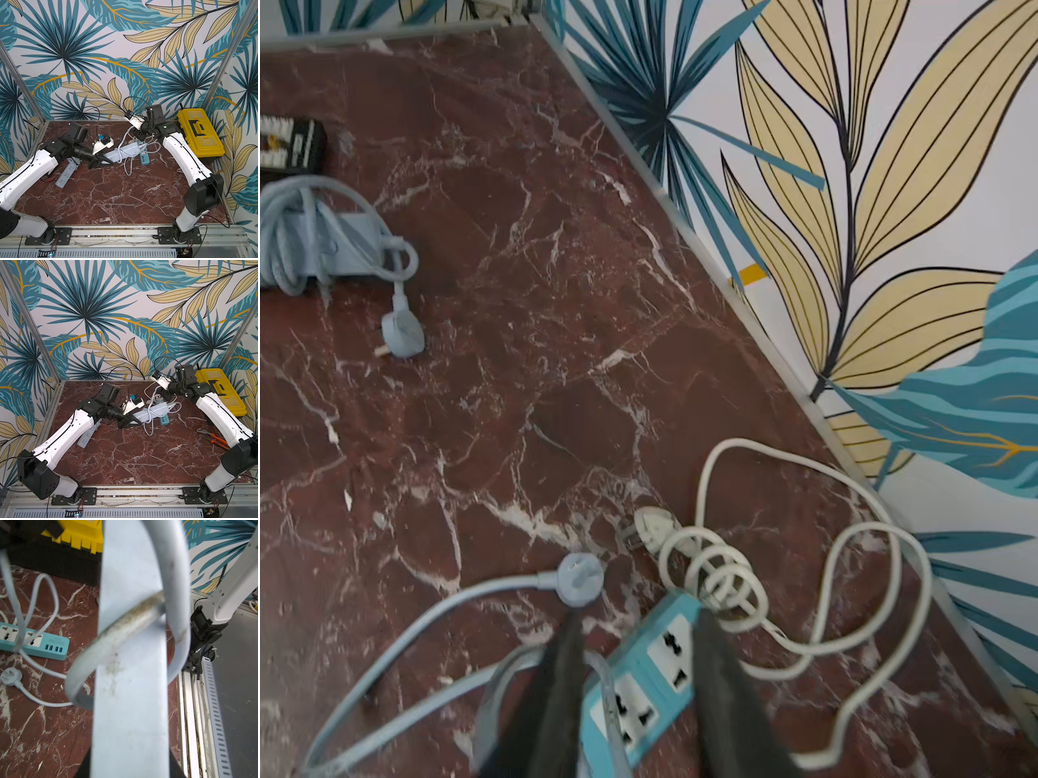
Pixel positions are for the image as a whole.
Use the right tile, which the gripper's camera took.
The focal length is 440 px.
In this image, the depth of the round plug at (x=579, y=577) is roughly 0.33 meters.
The round plug at (x=579, y=577) has a width of 0.04 meters.
